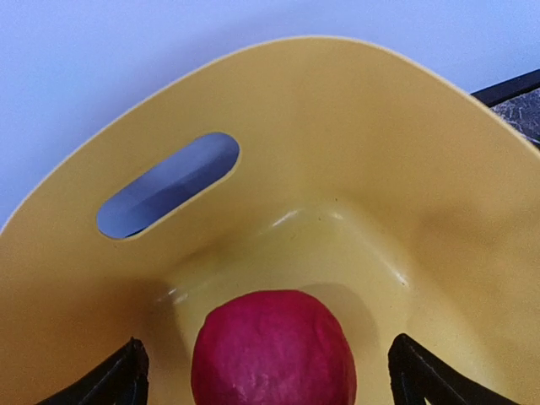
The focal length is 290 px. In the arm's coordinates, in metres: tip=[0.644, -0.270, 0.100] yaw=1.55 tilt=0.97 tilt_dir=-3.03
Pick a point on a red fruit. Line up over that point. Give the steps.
Red fruit: at (272, 348)
Where the gripper would land: (269, 357)
Offset right in the image ≈ 0.002 m
Offset up in the image ≈ 0.003 m
Image right, in the arm's axes = (cos(yaw), sin(yaw)) = (cos(1.55), sin(1.55)) = (0.021, 1.000)
Image up, in the arm's axes = (-sin(yaw), cos(yaw)) = (-1.000, 0.021)
Move = offset right * image right + offset up * image up = 0.002 * (0.021, 1.000) + 0.003 * (-1.000, 0.021) = (-0.003, 0.002) m
New position = tip + move = (0.644, -0.270) + (-0.003, 0.002) = (0.641, -0.268) m
Distance to move = sqrt((-0.003)^2 + 0.002^2) = 0.004 m
Lined up already (within 0.02 m)? 0.004 < 0.02, so yes
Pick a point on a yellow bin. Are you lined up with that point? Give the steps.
Yellow bin: at (377, 194)
Where the gripper would land: (269, 357)
Offset right in the image ≈ 0.054 m
Offset up in the image ≈ 0.079 m
Image right, in the arm's axes = (cos(yaw), sin(yaw)) = (cos(1.55), sin(1.55)) = (0.021, 1.000)
Image up, in the arm's axes = (-sin(yaw), cos(yaw)) = (-1.000, 0.021)
Move = offset right * image right + offset up * image up = 0.054 * (0.021, 1.000) + 0.079 * (-1.000, 0.021) = (-0.078, 0.056) m
New position = tip + move = (0.644, -0.270) + (-0.078, 0.056) = (0.566, -0.214) m
Distance to move = sqrt((-0.078)^2 + 0.056^2) = 0.096 m
Lined up (within 0.02 m)? 0.096 >= 0.02, so no
